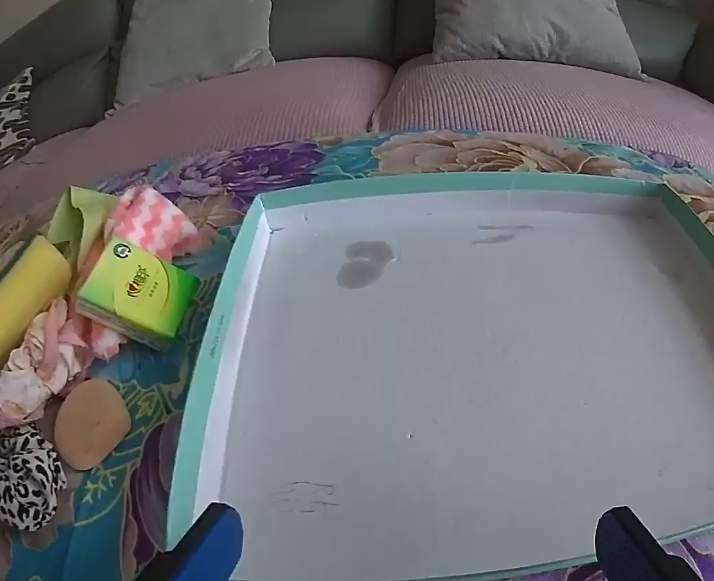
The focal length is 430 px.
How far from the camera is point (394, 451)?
0.163 meters

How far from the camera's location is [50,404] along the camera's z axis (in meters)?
0.214

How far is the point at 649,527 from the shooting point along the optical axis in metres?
0.118

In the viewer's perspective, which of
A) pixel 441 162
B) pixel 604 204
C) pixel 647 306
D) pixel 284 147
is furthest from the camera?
pixel 284 147

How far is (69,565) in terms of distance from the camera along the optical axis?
0.138m

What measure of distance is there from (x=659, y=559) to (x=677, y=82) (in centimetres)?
116.2

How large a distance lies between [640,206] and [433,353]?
0.671ft

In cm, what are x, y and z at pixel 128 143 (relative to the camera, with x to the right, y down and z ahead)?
(-35.7, -24.4, 57.2)

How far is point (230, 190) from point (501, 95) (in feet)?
1.212

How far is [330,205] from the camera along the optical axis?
280 mm

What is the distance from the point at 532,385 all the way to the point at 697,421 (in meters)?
0.087

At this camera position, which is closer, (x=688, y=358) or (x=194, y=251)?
(x=688, y=358)

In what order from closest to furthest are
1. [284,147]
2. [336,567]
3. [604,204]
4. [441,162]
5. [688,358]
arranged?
[336,567] → [688,358] → [604,204] → [441,162] → [284,147]

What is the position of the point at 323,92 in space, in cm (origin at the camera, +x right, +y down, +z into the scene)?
(-5.8, -29.9, 59.2)

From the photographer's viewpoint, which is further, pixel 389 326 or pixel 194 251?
pixel 194 251

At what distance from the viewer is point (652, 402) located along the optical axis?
0.157 m

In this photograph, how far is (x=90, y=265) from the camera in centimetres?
25.1

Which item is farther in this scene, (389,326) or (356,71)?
(356,71)

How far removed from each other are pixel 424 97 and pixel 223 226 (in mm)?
358

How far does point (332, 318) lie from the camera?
0.223 metres

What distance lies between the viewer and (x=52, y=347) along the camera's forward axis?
190mm

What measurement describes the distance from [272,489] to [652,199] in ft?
1.012

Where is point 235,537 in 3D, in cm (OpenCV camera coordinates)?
(-3.3, 6.1, 9.3)
